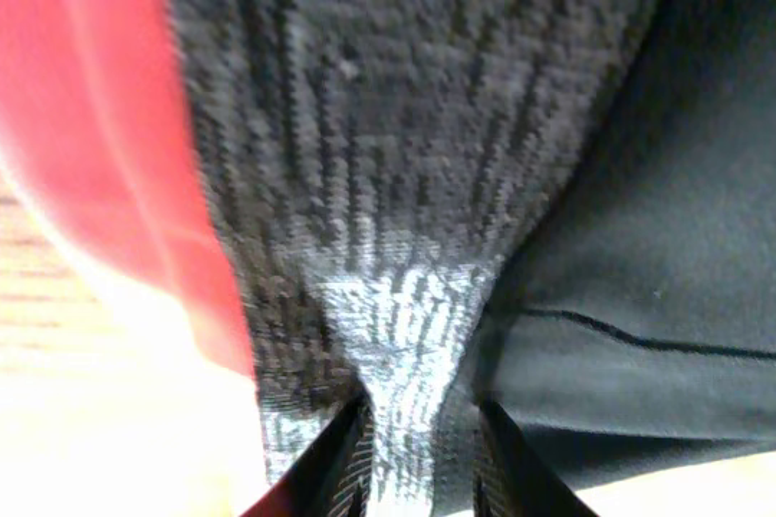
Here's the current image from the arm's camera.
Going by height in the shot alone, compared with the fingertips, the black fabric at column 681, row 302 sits higher.
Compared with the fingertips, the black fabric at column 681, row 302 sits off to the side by 1.8 in to the right.
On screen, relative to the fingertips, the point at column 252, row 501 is lower.
